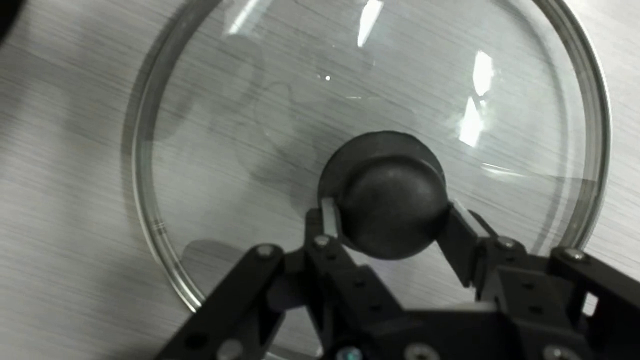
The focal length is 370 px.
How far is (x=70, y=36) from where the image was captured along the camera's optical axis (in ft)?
0.61

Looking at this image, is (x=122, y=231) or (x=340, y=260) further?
(x=122, y=231)

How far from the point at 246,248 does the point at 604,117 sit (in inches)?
8.33

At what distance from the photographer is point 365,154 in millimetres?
161

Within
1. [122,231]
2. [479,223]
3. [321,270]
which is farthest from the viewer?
[122,231]

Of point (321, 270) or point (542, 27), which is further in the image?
point (542, 27)

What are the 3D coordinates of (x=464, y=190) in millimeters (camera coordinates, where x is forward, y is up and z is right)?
(214, -5, 84)

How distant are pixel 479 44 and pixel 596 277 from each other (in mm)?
137

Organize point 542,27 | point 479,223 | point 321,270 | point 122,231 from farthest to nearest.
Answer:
point 122,231 → point 542,27 → point 479,223 → point 321,270

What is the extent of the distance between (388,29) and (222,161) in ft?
0.38

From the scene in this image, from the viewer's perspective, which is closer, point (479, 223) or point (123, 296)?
point (479, 223)

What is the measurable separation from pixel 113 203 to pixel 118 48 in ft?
0.28

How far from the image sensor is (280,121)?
20.4 centimetres

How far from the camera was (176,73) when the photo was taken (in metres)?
0.20

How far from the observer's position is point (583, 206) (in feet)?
0.69

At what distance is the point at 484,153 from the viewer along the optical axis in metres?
0.21

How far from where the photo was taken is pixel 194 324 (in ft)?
0.29

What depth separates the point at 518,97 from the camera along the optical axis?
0.662ft

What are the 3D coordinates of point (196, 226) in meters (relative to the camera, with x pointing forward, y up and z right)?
(0.217, -0.027, -0.074)

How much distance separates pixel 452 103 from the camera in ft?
0.67

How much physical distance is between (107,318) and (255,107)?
159 millimetres

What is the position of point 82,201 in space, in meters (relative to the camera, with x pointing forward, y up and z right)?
(0.208, -0.011, -0.135)

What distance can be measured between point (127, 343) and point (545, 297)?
0.24 metres
